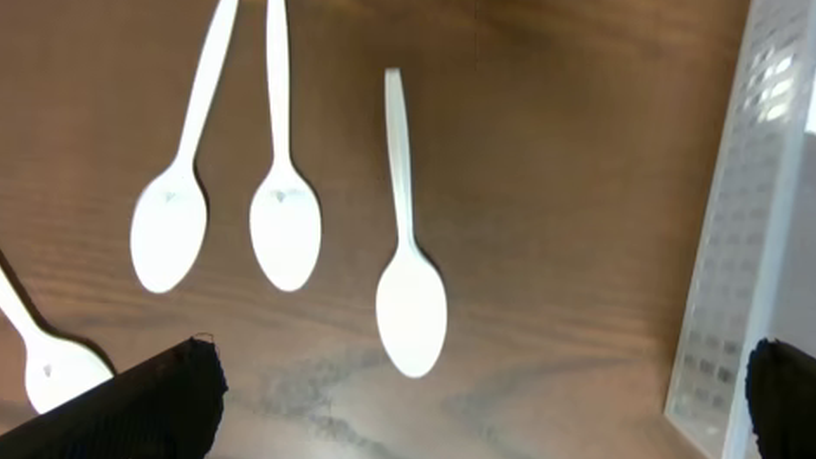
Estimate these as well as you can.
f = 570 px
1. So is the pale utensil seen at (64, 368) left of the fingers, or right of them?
left
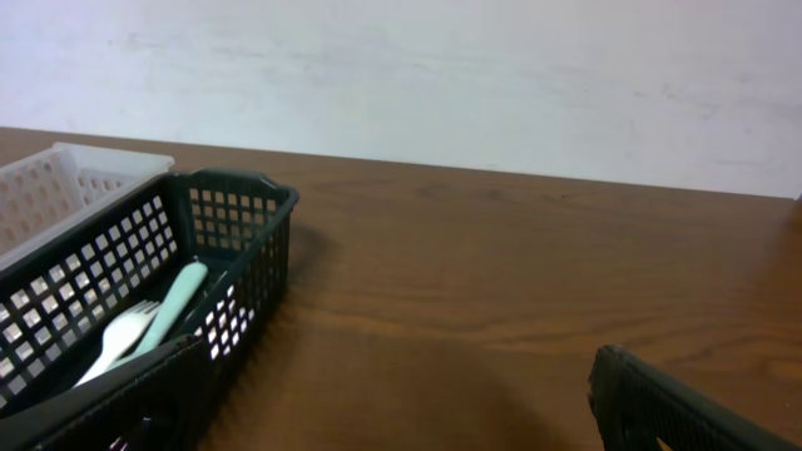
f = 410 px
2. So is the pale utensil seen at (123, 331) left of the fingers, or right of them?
left
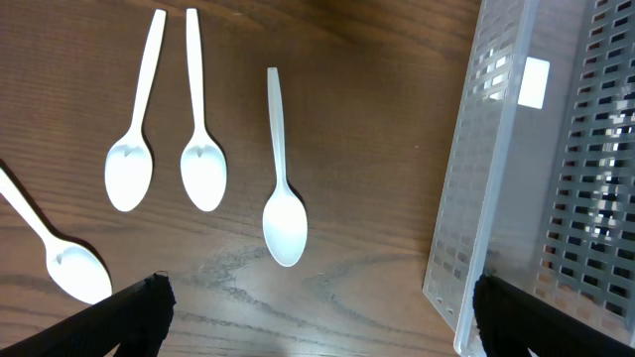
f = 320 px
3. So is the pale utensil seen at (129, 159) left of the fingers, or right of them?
left
